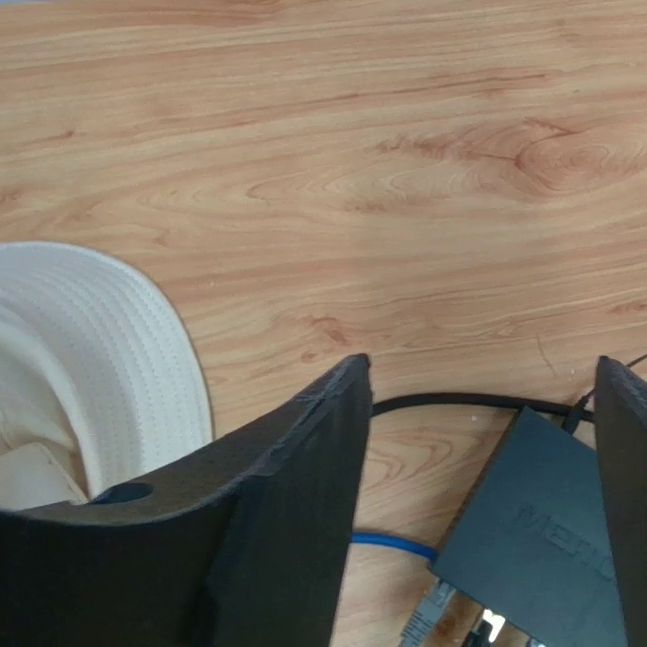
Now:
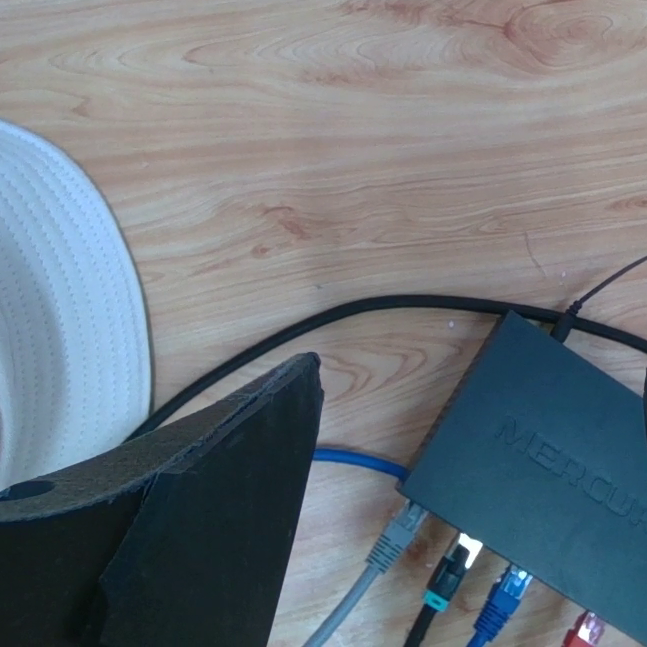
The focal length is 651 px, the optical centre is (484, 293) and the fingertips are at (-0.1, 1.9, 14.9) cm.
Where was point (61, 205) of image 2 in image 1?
[143, 321]
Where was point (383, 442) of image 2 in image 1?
[415, 525]
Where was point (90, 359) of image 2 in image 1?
[162, 453]
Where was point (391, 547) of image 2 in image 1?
[423, 622]
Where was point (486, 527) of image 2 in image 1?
[508, 603]
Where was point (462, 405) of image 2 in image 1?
[485, 491]
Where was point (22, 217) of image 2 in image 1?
[113, 333]
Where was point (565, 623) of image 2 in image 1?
out of view
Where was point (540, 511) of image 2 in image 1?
[556, 588]
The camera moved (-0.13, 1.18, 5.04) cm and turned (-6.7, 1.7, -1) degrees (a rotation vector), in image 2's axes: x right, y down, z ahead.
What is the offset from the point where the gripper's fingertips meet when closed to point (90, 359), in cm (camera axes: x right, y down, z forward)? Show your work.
Match in image 1: (162, 453)
Lens distortion: small
With the camera's turn undone = (162, 453) rotated by (6.7, -1.7, 1) degrees = (143, 370)
Parallax in x = 143 - 90 = 53 px
Pixels from centre = 143 - 484 = -341 px
Depth = (focal length * move right - pixels from centre * move ahead) / parallax = (651 * (-0.13) - (-341) * 5.04) / 53 = (-84.63 - (-1718.64)) / 53 = 1634.01 / 53 = 30.8 cm
Right of the camera ≈ -18.8 cm
Down from the camera ≈ 3.2 cm
Offset = (right, down, depth) - fingertips = (-18.8, 3.2, 30.8) - (-0.1, 1.9, 14.9) = (-18.7, 1.3, 15.9) cm
Would closing now pinch that exact spot? no
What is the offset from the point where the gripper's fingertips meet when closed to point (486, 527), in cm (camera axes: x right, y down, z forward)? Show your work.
Match in image 1: (508, 603)
Lens distortion: small, but the parallax is too slight for a reliable depth
Estimated depth ≈ 29.5 cm
Right of the camera = (x - centre x) * depth / focal length = (486 - 484) * 29.5 / 651 = 0.1 cm
Down from the camera = (y - centre y) * depth / focal length = (527 - 293) * 29.5 / 651 = 10.6 cm
Offset = (right, down, depth) - fingertips = (0.1, 10.6, 29.5) - (-0.1, 1.9, 14.9) = (0.2, 8.7, 14.6) cm
Would closing now pinch that exact spot? no
